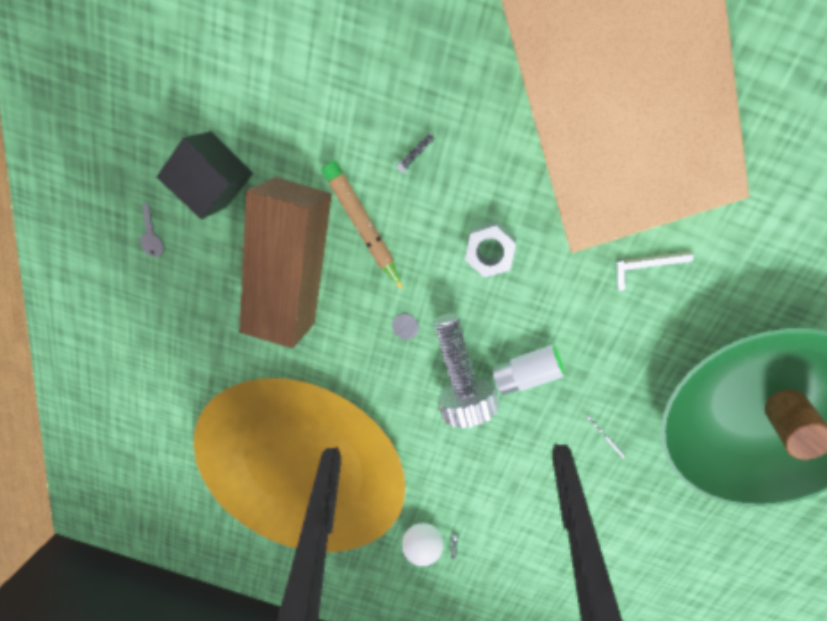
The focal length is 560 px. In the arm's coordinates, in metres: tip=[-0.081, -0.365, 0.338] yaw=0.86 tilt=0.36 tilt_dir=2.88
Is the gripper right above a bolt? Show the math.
Bolt: at (414, 154)
Spot straight below the gripper: (511, 193)
Gap right in the picture ≈ -0.066 m
Gap up in the picture ≈ 0.025 m
Picture right, in the arm's axes = (cos(yaw), sin(yaw)) = (cos(0.86), sin(0.86)) = (0.652, 0.758)
Picture up, in the arm's axes = (-sin(yaw), cos(yaw)) = (-0.758, 0.652)
Move = gap right × picture right + gap up × picture up = -0.066 × (0.652, 0.758) + 0.025 × (-0.758, 0.652) = (-0.062, -0.034) m
Goal = tip + move = (-0.081, -0.365) + (-0.062, -0.034) = (-0.143, -0.399) m
Length of the move = √((-0.062)² + (-0.034)²) = 0.071 m
Lined up (within 0.02 m)? 0.071 ≥ 0.02, so no
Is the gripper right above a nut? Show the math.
Nut: at (485, 263)
Spot straight below the gripper: (511, 193)
Gap right in the picture ≈ -0.016 m
Gap up in the picture ≈ -0.046 m
Picture right, in the arm's axes = (cos(yaw), sin(yaw)) = (cos(0.86), sin(0.86)) = (0.652, 0.758)
Picture up, in the arm's axes = (-sin(yaw), cos(yaw)) = (-0.758, 0.652)
Move = gap right × picture right + gap up × picture up = -0.016 × (0.652, 0.758) + (-0.046) × (-0.758, 0.652) = (0.024, -0.042) m
Goal = tip + move = (-0.081, -0.365) + (0.024, -0.042) = (-0.057, -0.407) m
Length of the move = √(0.024² + (-0.042)²) = 0.048 m
Lined up (within 0.02 m)? 0.048 ≥ 0.02, so no
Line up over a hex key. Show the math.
Hex key: at (647, 263)
Spot straight below the gripper: (511, 193)
Gap right in the picture ≈ 0.097 m
Gap up in the picture ≈ -0.043 m
Picture right, in the arm's axes = (cos(yaw), sin(yaw)) = (cos(0.86), sin(0.86)) = (0.652, 0.758)
Picture up, in the arm's axes = (-sin(yaw), cos(yaw)) = (-0.758, 0.652)
Move = gap right × picture right + gap up × picture up = 0.097 × (0.652, 0.758) + (-0.043) × (-0.758, 0.652) = (0.096, 0.045) m
Goal = tip + move = (-0.081, -0.365) + (0.096, 0.045) = (0.015, -0.320) m
Length of the move = √(0.096² + 0.045²) = 0.106 m
Lined up before the move (within 0.02 m)? 0.106 ≥ 0.02, so no
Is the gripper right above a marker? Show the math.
Marker: at (360, 220)
Spot straight below the gripper: (511, 193)
Gap right in the picture ≈ -0.106 m
Gap up in the picture ≈ -0.018 m
Picture right, in the arm's axes = (cos(yaw), sin(yaw)) = (cos(0.86), sin(0.86)) = (0.652, 0.758)
Picture up, in the arm's axes = (-sin(yaw), cos(yaw)) = (-0.758, 0.652)
Move = gap right × picture right + gap up × picture up = -0.106 × (0.652, 0.758) + (-0.018) × (-0.758, 0.652) = (-0.055, -0.092) m
Goal = tip + move = (-0.081, -0.365) + (-0.055, -0.092) = (-0.136, -0.457) m
Length of the move = √((-0.055)² + (-0.092)²) = 0.107 m
Lined up (within 0.02 m)? 0.107 ≥ 0.02, so no
